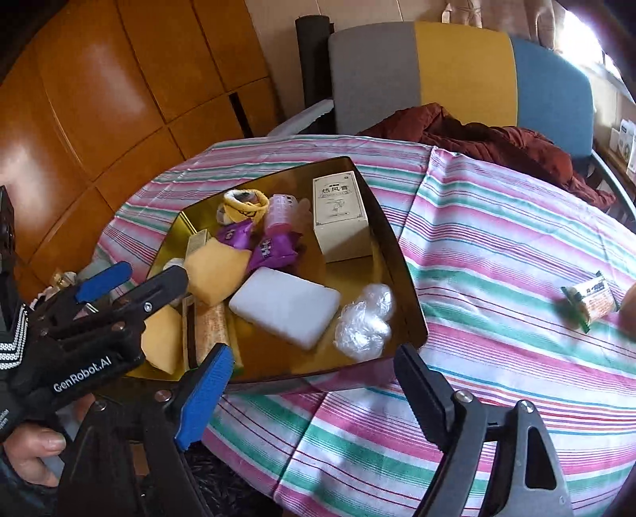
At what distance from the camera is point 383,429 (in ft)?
0.496

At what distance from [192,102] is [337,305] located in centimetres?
112.8

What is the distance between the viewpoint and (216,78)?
32.11 inches

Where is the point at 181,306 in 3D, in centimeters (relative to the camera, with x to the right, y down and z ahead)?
(-15.6, 3.4, 26.0)

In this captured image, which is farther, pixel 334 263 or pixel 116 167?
pixel 116 167

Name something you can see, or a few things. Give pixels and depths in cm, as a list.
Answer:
- cream box (338, 215): 23.0 cm
- gold tray (397, 257): 19.0 cm

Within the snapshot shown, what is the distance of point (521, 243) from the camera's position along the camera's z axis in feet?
0.699

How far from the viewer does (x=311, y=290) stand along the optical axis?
0.708 ft

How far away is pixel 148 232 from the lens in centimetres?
45.3

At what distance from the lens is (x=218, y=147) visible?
2.292 feet

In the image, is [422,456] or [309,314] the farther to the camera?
[309,314]

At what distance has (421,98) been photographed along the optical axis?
0.662 m

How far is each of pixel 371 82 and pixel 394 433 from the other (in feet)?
3.506

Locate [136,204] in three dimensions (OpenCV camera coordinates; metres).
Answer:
(-0.585, -0.242, 0.630)

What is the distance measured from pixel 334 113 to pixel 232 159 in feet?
1.976

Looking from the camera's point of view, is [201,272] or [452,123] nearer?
[201,272]

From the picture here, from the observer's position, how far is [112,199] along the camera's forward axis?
642 millimetres

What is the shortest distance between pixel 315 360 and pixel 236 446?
0.351ft
